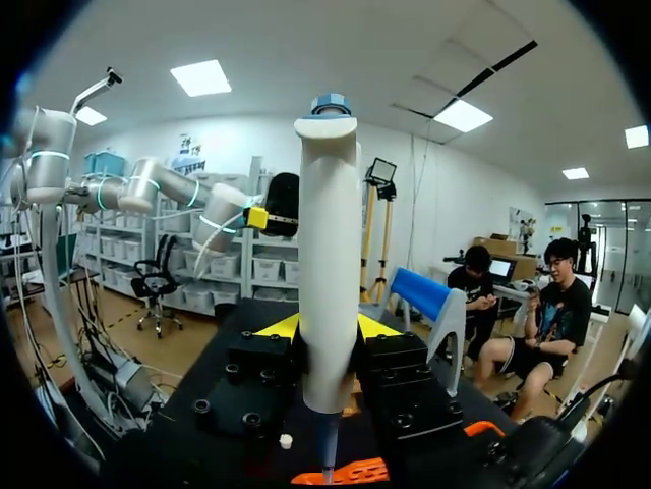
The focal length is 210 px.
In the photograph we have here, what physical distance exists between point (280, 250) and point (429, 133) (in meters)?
2.651

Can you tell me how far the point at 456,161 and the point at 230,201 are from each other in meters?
3.566

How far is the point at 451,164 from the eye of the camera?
9.549 feet

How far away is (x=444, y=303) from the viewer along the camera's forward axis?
340mm

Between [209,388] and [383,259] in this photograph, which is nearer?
[209,388]

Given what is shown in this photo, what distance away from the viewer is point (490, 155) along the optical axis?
2.768m

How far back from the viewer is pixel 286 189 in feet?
1.212

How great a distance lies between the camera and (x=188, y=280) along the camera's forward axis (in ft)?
7.246

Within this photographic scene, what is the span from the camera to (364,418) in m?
0.305

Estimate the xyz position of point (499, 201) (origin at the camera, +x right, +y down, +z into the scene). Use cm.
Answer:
(322.8, -68.6, 308.5)

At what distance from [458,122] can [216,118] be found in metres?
3.282

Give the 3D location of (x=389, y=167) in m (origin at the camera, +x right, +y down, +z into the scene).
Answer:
(0.590, -0.692, 1.998)

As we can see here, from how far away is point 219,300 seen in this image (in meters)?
2.037

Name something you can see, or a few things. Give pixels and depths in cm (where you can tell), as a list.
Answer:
- stopper (286, 442)
- orange tray (351, 473)
- pipette (328, 255): 7.7 cm

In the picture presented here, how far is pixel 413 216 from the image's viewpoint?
9.232 ft

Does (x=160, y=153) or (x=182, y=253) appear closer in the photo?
(x=182, y=253)

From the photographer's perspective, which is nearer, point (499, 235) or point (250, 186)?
point (250, 186)

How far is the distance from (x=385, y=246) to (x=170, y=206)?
275.4 cm
